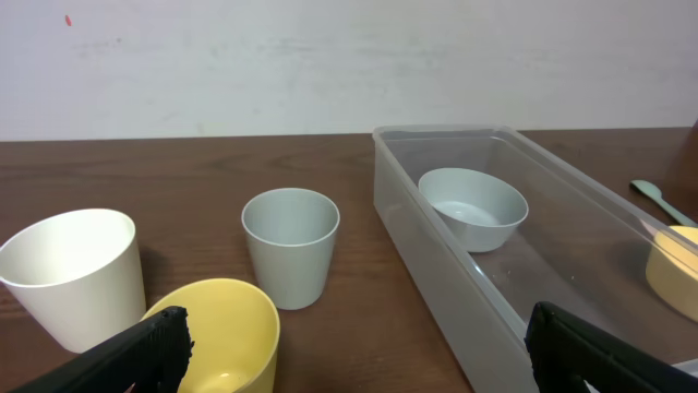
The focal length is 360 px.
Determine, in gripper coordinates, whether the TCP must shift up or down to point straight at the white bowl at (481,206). Down
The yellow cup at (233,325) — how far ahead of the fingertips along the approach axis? 10.1 cm
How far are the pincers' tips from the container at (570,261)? 34.8 cm
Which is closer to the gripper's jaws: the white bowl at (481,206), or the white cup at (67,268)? The white cup
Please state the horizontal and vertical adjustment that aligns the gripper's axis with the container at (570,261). 22.4 cm right, 14.4 cm down
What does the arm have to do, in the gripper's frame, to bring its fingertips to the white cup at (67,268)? 21.7 cm left, 9.4 cm down, 14.5 cm forward
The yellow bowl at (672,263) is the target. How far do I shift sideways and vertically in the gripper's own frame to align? 24.7 cm right, 9.2 cm down
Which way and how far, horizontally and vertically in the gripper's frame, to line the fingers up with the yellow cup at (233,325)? 7.7 cm left, 10.7 cm down
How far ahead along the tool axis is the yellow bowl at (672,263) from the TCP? 14.9 cm
